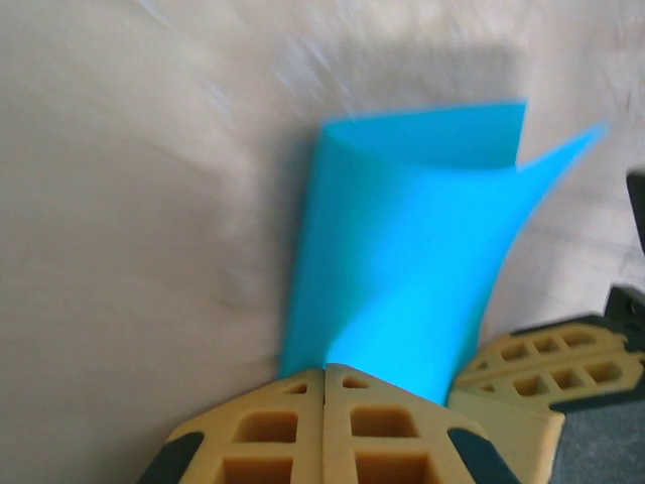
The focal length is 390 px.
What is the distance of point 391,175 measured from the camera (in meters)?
0.08

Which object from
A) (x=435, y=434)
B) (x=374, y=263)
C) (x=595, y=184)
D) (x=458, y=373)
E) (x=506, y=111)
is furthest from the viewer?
(x=595, y=184)

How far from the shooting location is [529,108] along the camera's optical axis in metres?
0.13

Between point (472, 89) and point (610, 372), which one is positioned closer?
point (472, 89)

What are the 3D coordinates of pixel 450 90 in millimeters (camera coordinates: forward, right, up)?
(99, 34, 38)

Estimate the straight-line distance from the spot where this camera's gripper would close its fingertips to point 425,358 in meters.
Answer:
0.05

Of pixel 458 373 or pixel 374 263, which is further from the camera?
pixel 458 373

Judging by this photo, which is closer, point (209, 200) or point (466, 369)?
point (209, 200)

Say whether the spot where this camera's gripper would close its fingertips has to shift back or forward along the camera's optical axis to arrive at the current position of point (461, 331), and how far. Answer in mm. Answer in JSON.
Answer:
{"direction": "forward", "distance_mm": 49}

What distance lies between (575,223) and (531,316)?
0.190ft

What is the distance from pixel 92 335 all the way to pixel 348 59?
0.06 metres

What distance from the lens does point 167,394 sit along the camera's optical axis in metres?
0.07

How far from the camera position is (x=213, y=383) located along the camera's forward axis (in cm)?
7.3

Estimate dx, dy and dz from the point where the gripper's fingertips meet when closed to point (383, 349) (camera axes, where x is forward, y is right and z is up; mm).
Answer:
(15, 17, 4)

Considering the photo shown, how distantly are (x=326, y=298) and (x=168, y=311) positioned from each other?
0.03 meters

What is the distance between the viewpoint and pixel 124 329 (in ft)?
0.19

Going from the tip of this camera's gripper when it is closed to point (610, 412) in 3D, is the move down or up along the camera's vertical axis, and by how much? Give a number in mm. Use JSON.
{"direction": "down", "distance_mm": 19}

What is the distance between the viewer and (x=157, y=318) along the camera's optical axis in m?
0.06

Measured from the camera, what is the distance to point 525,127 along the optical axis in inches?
5.33

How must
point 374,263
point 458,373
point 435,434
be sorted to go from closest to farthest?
point 435,434 < point 374,263 < point 458,373

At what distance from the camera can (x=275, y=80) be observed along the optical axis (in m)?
0.06

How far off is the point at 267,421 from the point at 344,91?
0.209 ft

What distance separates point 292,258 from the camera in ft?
0.26

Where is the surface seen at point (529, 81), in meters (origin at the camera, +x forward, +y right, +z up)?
(0.127, 0.069, 0.052)

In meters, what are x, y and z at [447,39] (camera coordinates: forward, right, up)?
(0.092, 0.031, 0.047)

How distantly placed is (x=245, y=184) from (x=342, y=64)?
1.16 inches
